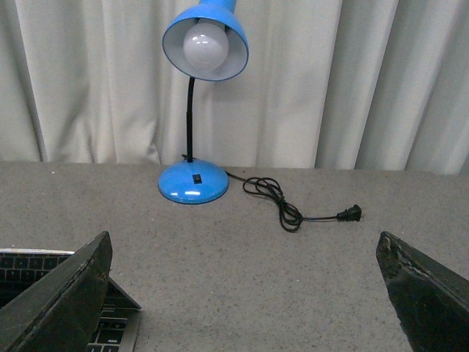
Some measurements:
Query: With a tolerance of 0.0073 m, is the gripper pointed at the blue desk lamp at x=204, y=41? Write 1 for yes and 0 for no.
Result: 0
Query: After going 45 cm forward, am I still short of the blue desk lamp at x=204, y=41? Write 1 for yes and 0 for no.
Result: 0
